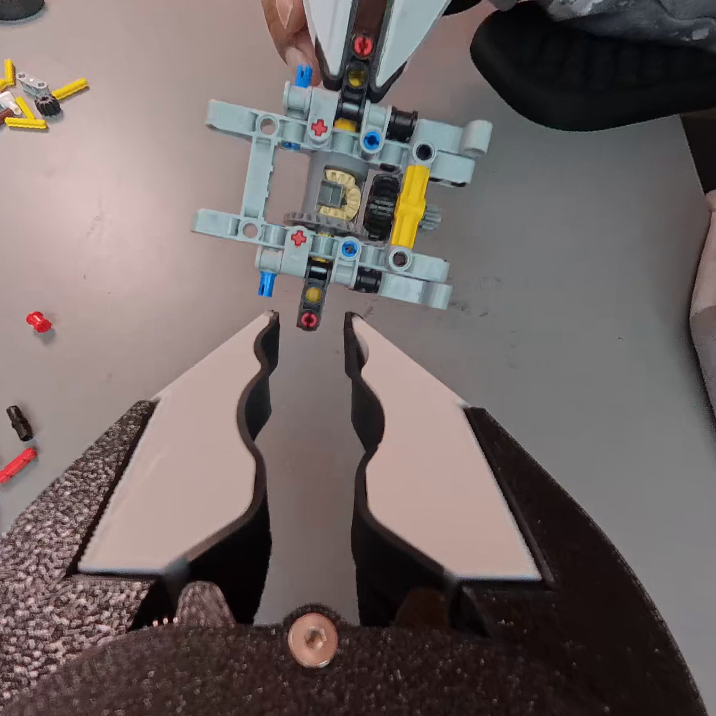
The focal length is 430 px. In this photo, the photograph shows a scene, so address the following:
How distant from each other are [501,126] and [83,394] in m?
0.297

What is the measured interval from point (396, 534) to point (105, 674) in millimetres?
42

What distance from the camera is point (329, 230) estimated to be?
13.9cm

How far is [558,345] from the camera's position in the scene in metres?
0.223

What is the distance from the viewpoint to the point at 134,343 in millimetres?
192

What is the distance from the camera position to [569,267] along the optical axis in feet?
0.810

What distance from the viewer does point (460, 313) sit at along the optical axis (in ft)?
0.735

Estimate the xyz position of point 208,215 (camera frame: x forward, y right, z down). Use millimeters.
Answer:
(134, -49, -46)

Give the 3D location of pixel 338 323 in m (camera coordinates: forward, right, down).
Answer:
(0.212, -0.011, -0.017)

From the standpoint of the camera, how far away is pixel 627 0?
0.279m

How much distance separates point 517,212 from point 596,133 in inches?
3.90

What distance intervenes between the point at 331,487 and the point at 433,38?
0.343m

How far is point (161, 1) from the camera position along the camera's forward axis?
12.59 inches

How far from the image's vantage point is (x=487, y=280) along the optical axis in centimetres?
23.6

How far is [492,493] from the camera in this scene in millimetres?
78

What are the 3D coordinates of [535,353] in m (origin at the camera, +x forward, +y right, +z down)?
(0.219, 0.084, -0.002)
